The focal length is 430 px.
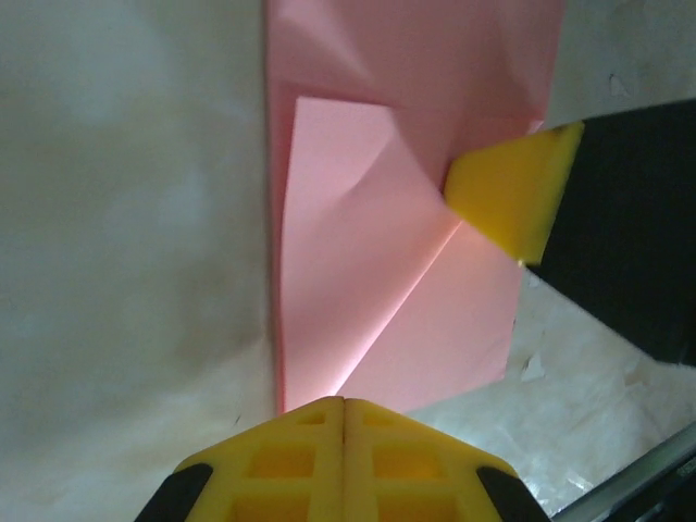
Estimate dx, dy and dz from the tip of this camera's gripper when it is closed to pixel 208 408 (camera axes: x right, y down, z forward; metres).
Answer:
(-0.035, 0.003, 0.016)

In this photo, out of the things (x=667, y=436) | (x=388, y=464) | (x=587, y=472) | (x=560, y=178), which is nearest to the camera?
(x=388, y=464)

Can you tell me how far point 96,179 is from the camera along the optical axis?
8.4cm

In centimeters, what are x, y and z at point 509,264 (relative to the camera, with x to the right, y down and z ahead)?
(6.1, 0.0, 15.5)

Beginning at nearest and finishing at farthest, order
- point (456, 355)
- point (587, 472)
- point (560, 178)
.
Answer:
point (560, 178) → point (456, 355) → point (587, 472)

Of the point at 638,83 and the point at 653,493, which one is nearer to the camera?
the point at 638,83

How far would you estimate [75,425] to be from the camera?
0.094 meters

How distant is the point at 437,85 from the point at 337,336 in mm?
76

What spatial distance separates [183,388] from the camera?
0.105 metres

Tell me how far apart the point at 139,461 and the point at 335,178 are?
85 millimetres

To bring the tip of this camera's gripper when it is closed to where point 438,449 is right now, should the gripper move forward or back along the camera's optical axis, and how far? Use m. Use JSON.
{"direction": "back", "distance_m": 0.025}

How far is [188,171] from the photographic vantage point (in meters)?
0.092

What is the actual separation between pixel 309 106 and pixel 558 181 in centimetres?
6.0

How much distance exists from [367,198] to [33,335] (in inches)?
3.25

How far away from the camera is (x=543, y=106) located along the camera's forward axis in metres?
0.142

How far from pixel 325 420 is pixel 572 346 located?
0.519 ft

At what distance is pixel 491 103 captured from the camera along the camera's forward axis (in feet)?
0.427

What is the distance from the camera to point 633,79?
164 millimetres

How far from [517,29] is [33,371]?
154mm

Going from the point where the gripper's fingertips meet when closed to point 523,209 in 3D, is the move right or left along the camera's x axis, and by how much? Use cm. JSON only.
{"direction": "right", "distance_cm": 4.3}

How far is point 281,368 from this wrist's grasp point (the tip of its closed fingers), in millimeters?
29

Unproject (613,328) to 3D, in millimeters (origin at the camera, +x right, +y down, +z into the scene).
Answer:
(60, 14, 94)

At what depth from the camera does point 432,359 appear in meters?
0.148

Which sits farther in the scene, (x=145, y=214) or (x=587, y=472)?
(x=587, y=472)

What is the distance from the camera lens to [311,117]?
0.103 meters

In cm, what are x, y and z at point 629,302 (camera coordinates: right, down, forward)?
(6.3, 0.8, 9.2)

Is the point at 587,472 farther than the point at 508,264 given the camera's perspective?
Yes
